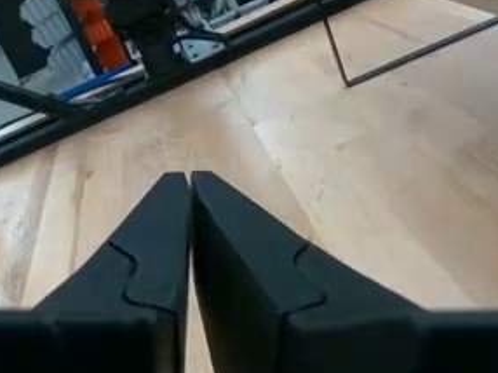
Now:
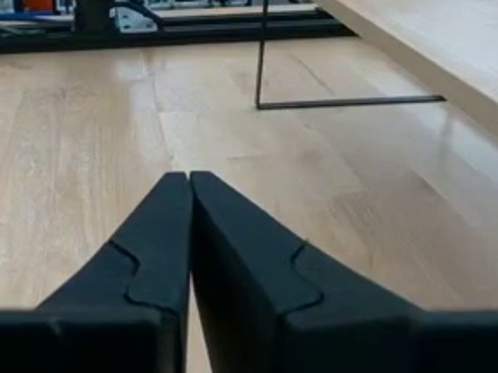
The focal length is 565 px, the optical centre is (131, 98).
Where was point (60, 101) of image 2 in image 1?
[157, 150]
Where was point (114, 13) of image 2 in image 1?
[178, 47]
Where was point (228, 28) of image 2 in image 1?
[290, 19]
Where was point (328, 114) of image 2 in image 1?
[422, 64]
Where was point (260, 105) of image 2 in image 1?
[349, 82]
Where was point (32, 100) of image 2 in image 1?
[132, 158]
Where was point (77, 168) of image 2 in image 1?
hidden
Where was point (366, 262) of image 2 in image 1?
out of view
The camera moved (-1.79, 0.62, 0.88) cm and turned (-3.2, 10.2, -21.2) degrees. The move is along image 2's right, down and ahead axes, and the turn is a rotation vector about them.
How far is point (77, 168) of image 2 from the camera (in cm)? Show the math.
Same point in image 1: hidden, so can't triangulate
Depth ~ 46.5 cm
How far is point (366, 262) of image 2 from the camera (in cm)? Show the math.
Same point in image 1: out of view, so can't triangulate
Depth ~ 34.5 cm
